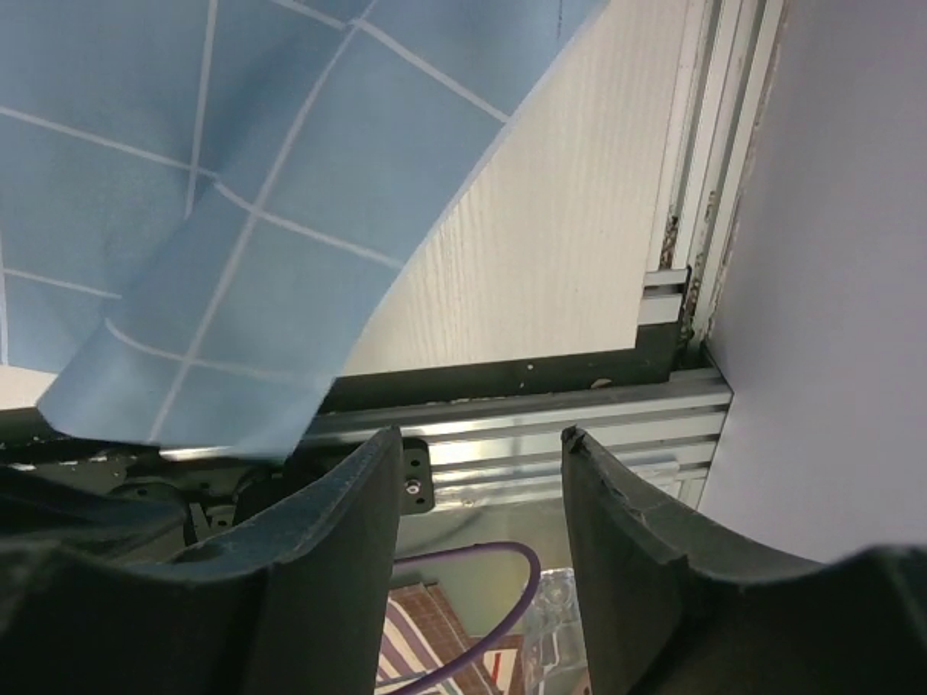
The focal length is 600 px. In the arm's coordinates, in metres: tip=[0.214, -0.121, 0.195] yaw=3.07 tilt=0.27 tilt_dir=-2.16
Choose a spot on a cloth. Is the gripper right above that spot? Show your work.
Cloth: pixel (229, 168)
Where the gripper would land: (437, 206)
Gap right in the picture ≈ -0.087 m
Gap up in the picture ≈ 0.018 m
Picture right, in the arm's axes = (cos(yaw), sin(yaw)) = (cos(3.07), sin(3.07)) = (-0.997, 0.072)
Picture up, in the arm's axes = (-sin(yaw), cos(yaw)) = (-0.072, -0.997)
Move = gap right × picture right + gap up × picture up = -0.087 × (-0.997, 0.072) + 0.018 × (-0.072, -0.997) = (0.085, -0.024) m
New position = tip + move = (0.214, -0.121) + (0.085, -0.024) = (0.299, -0.145) m
Length of the move = √(0.085² + (-0.024)²) = 0.088 m
Lined up (within 0.02 m)? 0.088 ≥ 0.02, so no
